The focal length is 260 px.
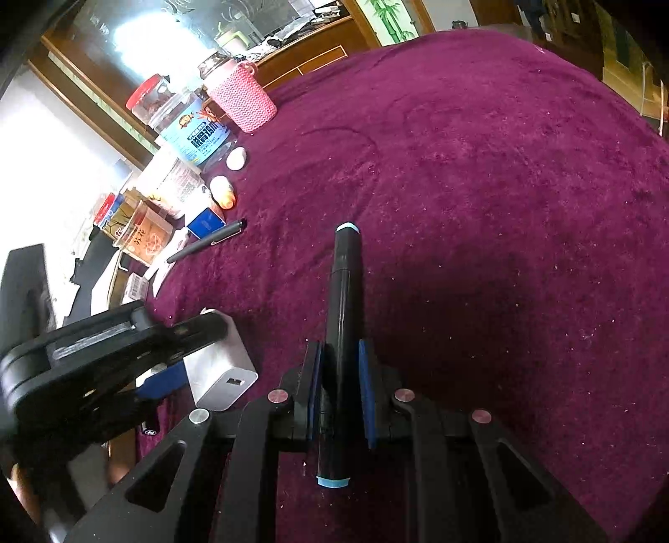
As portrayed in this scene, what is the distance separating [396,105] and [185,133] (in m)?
0.344

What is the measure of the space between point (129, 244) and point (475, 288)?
0.414 meters

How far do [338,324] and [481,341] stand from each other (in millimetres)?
69

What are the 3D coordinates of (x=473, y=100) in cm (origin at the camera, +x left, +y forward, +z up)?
(-13.3, 17.8, 17.7)

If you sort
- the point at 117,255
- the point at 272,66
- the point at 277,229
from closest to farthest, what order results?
the point at 277,229 → the point at 117,255 → the point at 272,66

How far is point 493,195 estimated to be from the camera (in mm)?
131

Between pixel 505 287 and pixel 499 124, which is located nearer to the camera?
pixel 505 287

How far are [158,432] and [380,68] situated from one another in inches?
22.36

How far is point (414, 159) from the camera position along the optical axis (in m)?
0.175

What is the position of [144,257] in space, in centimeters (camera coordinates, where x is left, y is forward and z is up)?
(29.2, 31.1, 3.7)

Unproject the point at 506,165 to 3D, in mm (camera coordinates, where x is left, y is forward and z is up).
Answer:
(-117, 134, 80)

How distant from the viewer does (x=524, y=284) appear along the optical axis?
0.103 m

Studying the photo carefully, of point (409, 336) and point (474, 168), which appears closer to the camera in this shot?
point (409, 336)

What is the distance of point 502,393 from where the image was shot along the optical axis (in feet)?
0.288

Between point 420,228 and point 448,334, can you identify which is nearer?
point 448,334

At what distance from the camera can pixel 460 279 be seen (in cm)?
12.1

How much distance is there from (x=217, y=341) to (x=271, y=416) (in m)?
0.091

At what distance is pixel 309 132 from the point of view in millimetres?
280

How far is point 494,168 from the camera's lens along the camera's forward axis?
0.138 m

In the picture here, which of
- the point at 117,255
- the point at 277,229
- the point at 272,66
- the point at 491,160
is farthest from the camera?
the point at 272,66

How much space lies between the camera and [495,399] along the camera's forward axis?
88 mm

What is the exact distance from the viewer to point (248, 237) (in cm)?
22.7

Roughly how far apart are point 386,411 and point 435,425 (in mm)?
17
